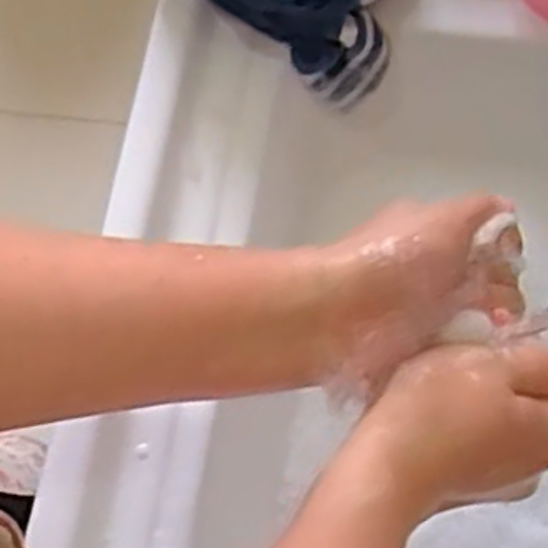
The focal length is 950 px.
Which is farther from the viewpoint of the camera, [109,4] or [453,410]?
[109,4]

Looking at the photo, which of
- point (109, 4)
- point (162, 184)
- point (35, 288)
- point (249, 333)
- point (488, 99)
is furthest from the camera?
point (109, 4)

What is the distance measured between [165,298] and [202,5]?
0.289 m

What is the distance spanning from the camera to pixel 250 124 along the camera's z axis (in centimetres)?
57.8

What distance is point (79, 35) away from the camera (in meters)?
1.668

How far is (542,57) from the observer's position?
597 millimetres

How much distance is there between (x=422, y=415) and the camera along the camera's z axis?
0.369m

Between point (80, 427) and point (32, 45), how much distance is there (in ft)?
4.325

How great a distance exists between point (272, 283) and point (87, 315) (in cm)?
7.4

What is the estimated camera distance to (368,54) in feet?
1.935

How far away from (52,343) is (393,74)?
34.7cm

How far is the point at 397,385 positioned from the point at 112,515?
0.191 metres

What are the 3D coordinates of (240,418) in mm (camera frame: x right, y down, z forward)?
(-20, 87, 582)

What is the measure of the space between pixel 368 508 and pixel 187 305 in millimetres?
101

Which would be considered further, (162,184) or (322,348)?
(162,184)

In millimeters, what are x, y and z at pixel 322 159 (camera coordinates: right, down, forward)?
(32, -77, 629)

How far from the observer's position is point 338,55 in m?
0.584

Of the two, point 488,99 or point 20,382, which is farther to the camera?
point 488,99

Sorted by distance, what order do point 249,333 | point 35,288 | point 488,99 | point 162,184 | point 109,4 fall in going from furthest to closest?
point 109,4, point 488,99, point 162,184, point 249,333, point 35,288

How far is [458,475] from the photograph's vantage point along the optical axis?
36.9 centimetres

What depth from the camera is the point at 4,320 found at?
0.332 metres

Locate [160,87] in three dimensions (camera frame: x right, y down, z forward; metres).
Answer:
(-0.067, -0.111, 0.563)

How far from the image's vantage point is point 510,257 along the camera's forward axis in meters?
0.418
